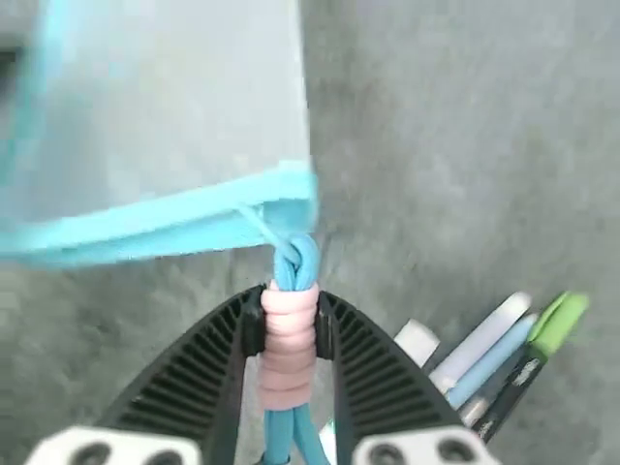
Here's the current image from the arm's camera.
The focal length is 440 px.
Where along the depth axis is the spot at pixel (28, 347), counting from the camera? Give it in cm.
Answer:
24.0
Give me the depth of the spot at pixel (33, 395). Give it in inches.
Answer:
9.3
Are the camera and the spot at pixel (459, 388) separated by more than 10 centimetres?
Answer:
yep
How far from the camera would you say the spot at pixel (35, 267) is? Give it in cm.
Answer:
24.8
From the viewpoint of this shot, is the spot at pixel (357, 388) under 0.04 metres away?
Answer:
nope
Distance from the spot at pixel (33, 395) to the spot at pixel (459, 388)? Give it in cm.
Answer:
23.2
